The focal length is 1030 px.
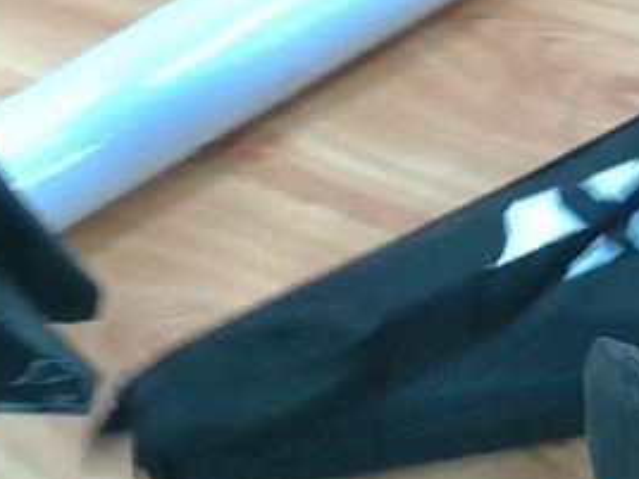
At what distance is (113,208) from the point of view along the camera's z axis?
0.488m

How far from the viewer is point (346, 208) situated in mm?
449

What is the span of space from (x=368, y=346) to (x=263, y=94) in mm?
177

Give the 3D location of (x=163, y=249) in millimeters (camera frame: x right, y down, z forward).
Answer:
(-72, 4, 466)

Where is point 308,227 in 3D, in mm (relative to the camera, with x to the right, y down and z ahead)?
(-5, -5, 450)

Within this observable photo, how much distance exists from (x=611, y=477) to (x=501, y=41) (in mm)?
360

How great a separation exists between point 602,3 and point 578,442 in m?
0.209

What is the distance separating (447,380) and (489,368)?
0.014 metres

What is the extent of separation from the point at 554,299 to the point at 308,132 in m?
0.179

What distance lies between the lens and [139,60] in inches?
17.91

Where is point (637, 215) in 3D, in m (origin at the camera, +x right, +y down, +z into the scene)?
(0.105, -0.008, 0.344)

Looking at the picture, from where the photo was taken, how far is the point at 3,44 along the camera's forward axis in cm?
58.0

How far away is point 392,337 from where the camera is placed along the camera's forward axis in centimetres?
32.2

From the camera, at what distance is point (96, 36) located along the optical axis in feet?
1.832

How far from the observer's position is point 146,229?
0.475 metres

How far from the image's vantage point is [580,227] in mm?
340

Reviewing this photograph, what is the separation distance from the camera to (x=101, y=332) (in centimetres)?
45.1
